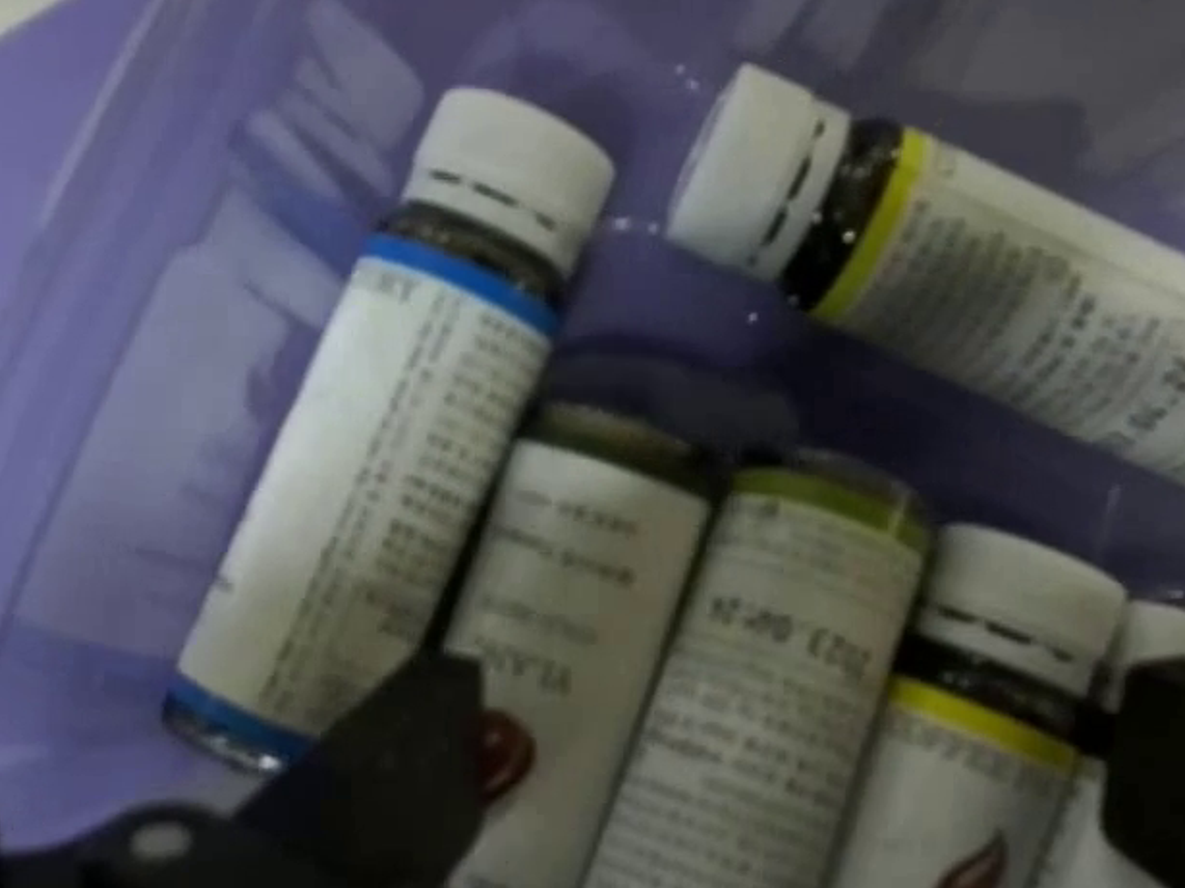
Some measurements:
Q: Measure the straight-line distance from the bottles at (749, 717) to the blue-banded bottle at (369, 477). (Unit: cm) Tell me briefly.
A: Between the bottles at (749, 717) and the blue-banded bottle at (369, 477), the distance is 4.8cm.
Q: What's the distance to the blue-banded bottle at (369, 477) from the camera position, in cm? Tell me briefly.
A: Relative to the camera, the blue-banded bottle at (369, 477) sits at a depth of 15.1cm.
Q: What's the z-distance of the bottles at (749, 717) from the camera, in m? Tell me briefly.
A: The camera sees the bottles at (749, 717) at a depth of 0.150m.
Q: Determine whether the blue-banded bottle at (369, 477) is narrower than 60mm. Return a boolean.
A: true
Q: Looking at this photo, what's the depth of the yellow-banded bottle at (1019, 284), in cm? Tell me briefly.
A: The camera sees the yellow-banded bottle at (1019, 284) at a depth of 15.8cm.
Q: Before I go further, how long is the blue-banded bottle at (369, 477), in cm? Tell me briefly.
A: In the real world, the longest dimension of the blue-banded bottle at (369, 477) is about 7.8cm.
